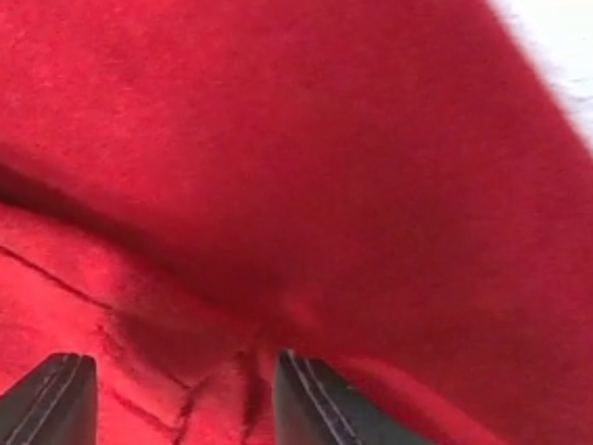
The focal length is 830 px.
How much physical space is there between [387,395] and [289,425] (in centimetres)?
2.9

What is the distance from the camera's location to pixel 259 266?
0.148 meters

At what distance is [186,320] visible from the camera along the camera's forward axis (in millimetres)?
155

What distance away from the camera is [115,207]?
5.87 inches

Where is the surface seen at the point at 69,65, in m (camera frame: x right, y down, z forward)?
(-0.037, -0.026, 0.132)

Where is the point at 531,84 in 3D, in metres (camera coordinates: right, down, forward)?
(0.032, -0.019, 0.117)

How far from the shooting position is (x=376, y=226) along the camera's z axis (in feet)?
0.441

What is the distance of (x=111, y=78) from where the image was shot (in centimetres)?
13.2

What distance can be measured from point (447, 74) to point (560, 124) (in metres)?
0.017

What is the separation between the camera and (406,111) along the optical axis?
122mm

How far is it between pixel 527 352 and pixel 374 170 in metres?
0.041

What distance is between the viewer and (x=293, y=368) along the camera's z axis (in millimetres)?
133

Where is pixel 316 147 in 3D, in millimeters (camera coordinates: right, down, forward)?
(3, -11, 129)

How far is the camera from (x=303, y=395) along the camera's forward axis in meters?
0.120

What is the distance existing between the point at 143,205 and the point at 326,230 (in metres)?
0.034

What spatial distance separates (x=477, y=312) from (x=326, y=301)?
0.026 meters

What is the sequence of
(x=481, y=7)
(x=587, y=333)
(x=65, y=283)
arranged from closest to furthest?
(x=481, y=7) < (x=587, y=333) < (x=65, y=283)

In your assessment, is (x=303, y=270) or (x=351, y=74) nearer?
(x=351, y=74)

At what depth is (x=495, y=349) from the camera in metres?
0.142

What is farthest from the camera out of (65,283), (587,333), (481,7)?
(65,283)

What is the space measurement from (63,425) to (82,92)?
5.6cm
